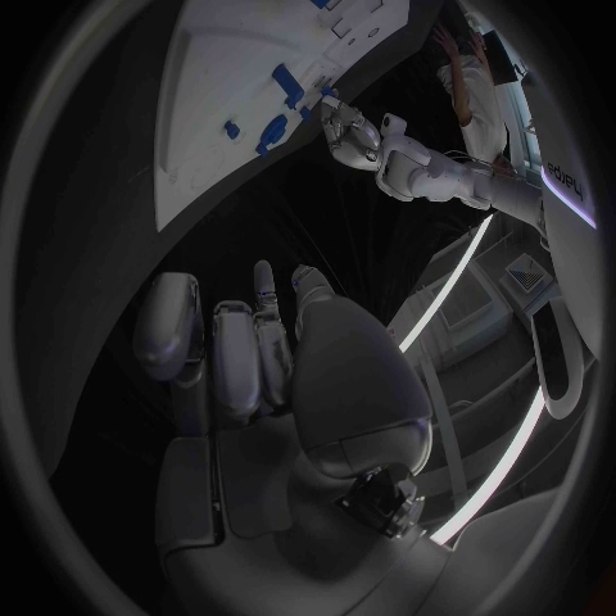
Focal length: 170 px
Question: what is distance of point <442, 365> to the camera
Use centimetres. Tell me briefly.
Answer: Estimated at 184.0cm.

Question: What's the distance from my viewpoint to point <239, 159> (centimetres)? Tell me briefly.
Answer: Depth: 26.6cm.

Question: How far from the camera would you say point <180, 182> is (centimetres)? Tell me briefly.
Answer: Roughly 15.9cm from the viewpoint.

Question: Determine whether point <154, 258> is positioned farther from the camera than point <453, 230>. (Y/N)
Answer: N.

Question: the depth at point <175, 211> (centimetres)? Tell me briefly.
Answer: Approximately 19.4cm.

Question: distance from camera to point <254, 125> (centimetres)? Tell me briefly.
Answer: Looks like 19.9cm.

